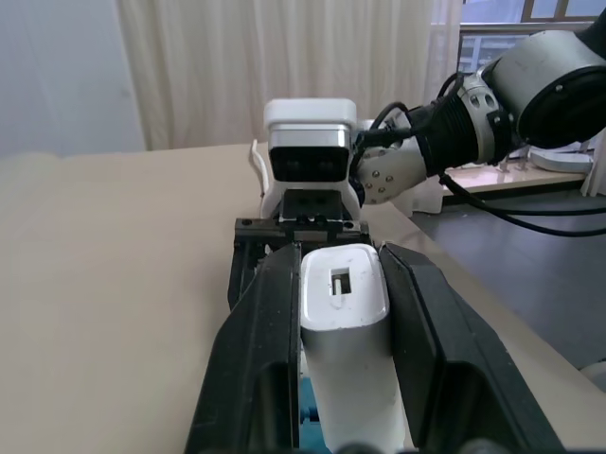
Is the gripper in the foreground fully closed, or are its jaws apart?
The jaws of the gripper are apart, with a white object between them.
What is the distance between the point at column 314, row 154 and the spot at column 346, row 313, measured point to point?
0.123 m
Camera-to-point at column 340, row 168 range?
0.205 m
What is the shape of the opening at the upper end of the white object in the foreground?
Roughly rectangular
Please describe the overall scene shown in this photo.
A black gripper in the foreground has a white object between its jaws, above a beige tabletop. Across from it is a white and black robotic arm with a camera-like device and dark cables. Light curtains, a window and a grey floor are visible in the background.
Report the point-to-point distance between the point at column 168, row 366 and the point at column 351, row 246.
0.163 m
